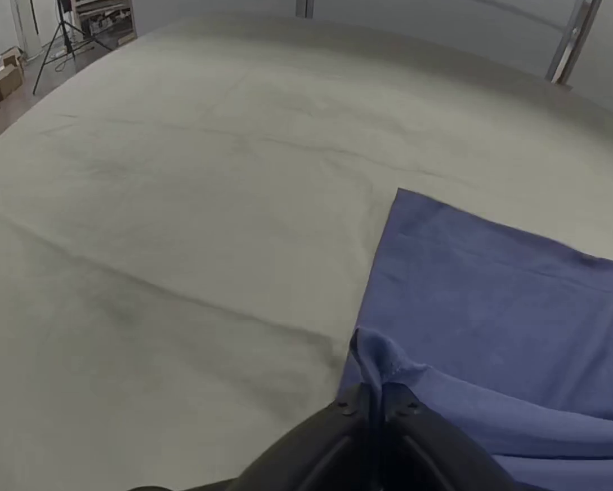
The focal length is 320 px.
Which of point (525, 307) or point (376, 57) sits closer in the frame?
point (525, 307)

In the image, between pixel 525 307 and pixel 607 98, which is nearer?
pixel 525 307

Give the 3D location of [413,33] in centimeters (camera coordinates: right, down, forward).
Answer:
(35.6, -79.5, 97.4)

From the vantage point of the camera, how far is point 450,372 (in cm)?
18.9

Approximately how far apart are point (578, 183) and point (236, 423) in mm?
476

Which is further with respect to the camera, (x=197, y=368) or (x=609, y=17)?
(x=609, y=17)

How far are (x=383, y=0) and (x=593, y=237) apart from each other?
1109 mm

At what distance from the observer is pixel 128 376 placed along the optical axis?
19.9cm

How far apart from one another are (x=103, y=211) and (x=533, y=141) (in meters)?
0.560

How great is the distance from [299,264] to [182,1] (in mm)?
1555

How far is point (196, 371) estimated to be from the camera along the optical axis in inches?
7.96

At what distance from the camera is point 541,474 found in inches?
4.79

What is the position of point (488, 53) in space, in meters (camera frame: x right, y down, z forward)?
(0.631, -0.725, 0.908)

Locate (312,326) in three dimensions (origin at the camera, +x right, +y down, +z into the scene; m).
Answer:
(0.003, 0.056, 0.219)

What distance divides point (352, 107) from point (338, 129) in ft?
0.208

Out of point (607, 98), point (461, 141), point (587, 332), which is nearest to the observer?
point (587, 332)

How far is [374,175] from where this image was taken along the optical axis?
314mm

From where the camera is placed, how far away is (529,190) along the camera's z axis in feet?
0.994

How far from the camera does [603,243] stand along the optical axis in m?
0.253

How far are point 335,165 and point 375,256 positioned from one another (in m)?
0.120

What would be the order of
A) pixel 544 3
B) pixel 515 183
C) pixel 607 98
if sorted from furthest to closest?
pixel 607 98, pixel 544 3, pixel 515 183

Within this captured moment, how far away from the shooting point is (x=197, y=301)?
234mm

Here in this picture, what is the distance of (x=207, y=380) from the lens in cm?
19.9
